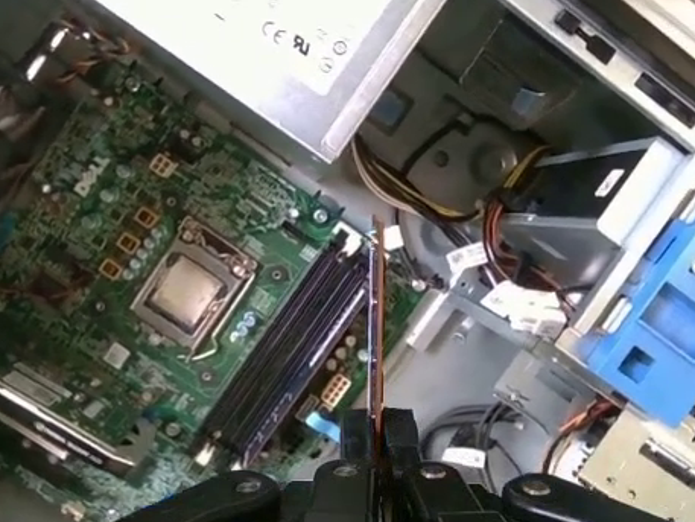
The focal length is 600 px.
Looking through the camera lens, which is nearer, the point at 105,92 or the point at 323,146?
the point at 323,146

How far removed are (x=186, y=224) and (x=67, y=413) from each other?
12.1 centimetres

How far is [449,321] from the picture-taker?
0.38 m

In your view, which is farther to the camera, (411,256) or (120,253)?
(411,256)

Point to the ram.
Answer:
(374,315)

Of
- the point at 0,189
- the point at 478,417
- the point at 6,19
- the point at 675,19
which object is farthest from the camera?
the point at 478,417

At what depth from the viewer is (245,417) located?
35.7 cm

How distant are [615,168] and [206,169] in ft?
0.72

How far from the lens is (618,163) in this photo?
0.782 ft

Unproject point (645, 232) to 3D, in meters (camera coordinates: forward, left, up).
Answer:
(0.220, -0.108, 0.010)

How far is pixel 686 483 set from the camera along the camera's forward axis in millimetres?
234

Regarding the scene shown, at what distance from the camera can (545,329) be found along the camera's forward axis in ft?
0.82

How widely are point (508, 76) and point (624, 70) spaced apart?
1.54 inches

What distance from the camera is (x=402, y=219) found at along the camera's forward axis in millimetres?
369

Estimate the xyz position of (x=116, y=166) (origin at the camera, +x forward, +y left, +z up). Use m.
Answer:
(0.344, 0.134, 0.055)

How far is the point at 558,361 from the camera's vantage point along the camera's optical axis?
0.840ft

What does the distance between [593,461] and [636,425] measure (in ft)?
0.07

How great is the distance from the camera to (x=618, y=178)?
9.10 inches
